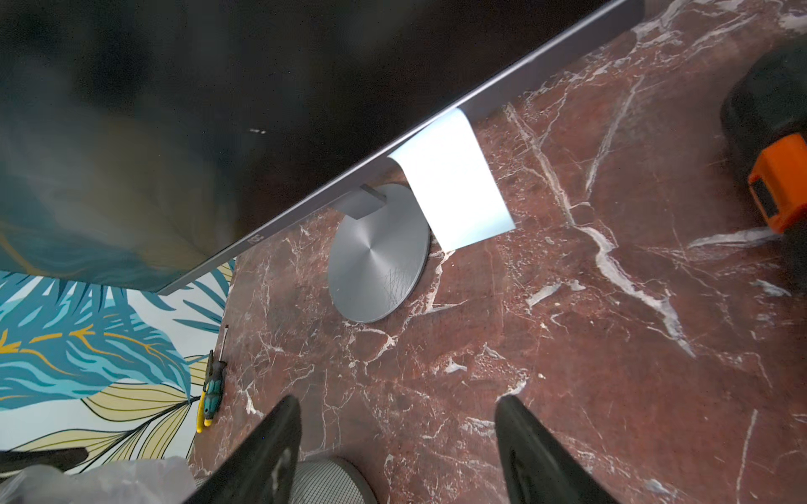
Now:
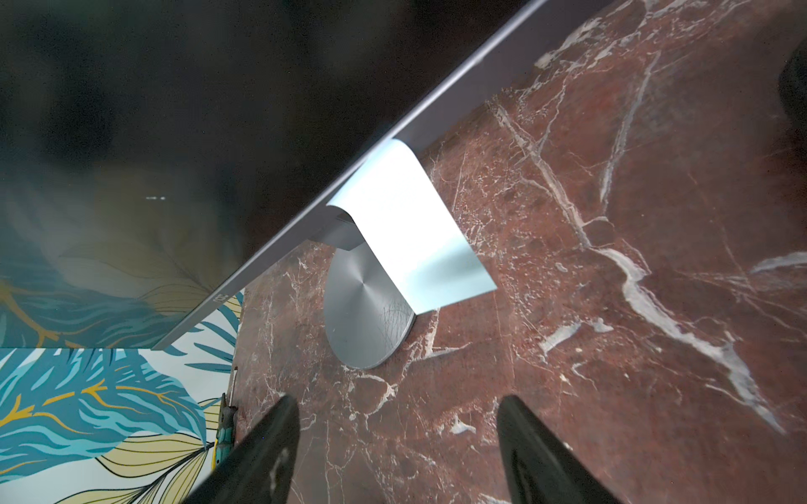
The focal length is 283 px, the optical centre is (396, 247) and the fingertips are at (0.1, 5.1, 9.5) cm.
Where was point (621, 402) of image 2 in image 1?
[585, 341]
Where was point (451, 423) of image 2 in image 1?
[446, 364]
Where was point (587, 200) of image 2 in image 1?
[575, 188]
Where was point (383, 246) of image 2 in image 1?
[428, 195]
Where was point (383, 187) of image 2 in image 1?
[439, 147]
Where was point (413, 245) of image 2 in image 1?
[457, 198]
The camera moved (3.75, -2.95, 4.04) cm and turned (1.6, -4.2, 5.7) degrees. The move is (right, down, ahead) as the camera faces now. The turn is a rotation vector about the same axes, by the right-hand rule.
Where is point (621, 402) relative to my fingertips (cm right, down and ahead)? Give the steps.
Same point in image 1: (585, 341)
Lens distortion: small
Without the rotation = (585, 341) rotated by (-1.6, 4.2, -5.7) degrees = (628, 334)
Shift in y = 334 − 402 = -68 px
Pixels from centre = 334 − 247 = 87 px
Depth = (focal length × move down − pixels from centre × move ahead) ÷ shift = (283 × (-2.95) − 87 × 4.04) ÷ (-68) = (-834.85 − 351.48) ÷ (-68) = -1186.33 ÷ (-68) = 17.4 cm
Right of the camera ≈ 13.8 cm
Down from the camera ≈ 8.8 cm
Offset = (right, down, depth) − fingertips = (13.8, 8.8, 17.4) − (0.1, 5.1, 9.5) = (13.7, 3.7, 7.9) cm
Would the fingertips close on that exact spot? no
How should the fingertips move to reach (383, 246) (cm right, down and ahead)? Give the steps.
Same point in image 1: (428, 195)
Lens distortion: small
Without the rotation = (428, 195) rotated by (-1.6, 4.2, -5.7) degrees = (444, 199)
Shift in x = 444 − 383 = 61 px
Pixels from centre = 444 − 396 = 48 px
Depth = (focal length × move right − pixels from centre × move ahead) ÷ shift = (283 × 3.75 − 48 × 4.04) ÷ 61 = (1061.25 − 193.92) ÷ 61 = 867.33 ÷ 61 = 14.2 cm
Right of the camera = (x − centre x) × depth ÷ focal length = (383 − 396) × 14.2 ÷ 283 = -0.7 cm
Down from the camera = (y − centre y) × depth ÷ focal length = (246 − 247) × 14.2 ÷ 283 = -0.1 cm
Offset = (right, down, depth) − fingertips = (-0.7, -0.1, 14.2) − (0.1, 5.1, 9.5) = (-0.8, -5.2, 4.7) cm
Would the fingertips close on that exact spot? no
